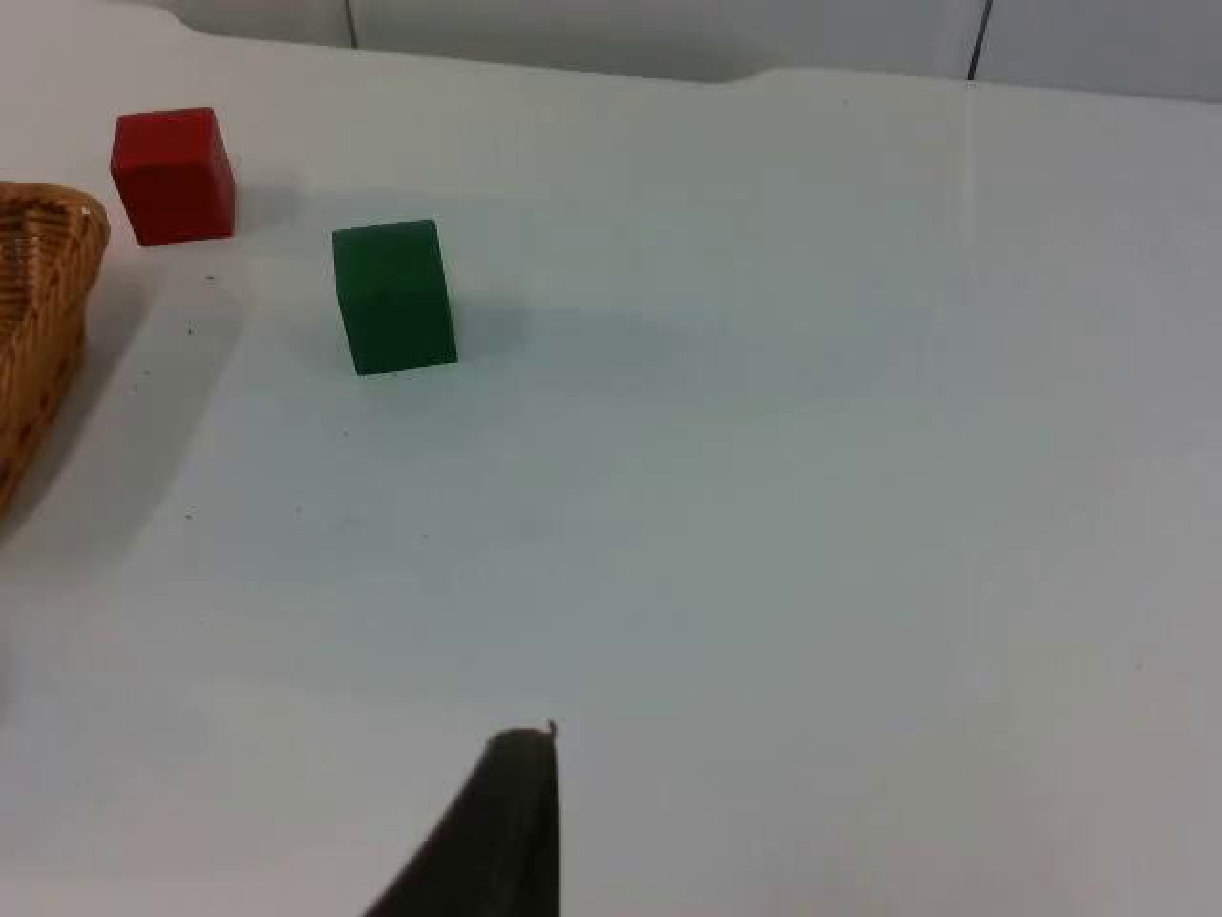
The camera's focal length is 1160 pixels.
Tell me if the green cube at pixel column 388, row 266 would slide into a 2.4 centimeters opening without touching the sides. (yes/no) No
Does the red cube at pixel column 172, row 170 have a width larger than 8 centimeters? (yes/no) No
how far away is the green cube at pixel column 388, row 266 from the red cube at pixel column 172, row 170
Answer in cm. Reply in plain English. The red cube at pixel column 172, row 170 and the green cube at pixel column 388, row 266 sit about 14.3 centimeters from each other.
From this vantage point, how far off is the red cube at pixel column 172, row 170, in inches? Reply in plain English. The distance from the camera to the red cube at pixel column 172, row 170 is 23.1 inches.
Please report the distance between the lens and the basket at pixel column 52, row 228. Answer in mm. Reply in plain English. Relative to the camera, the basket at pixel column 52, row 228 sits at a depth of 540 millimeters.
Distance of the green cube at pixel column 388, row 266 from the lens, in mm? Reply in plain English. The distance from the camera to the green cube at pixel column 388, row 266 is 528 millimeters.
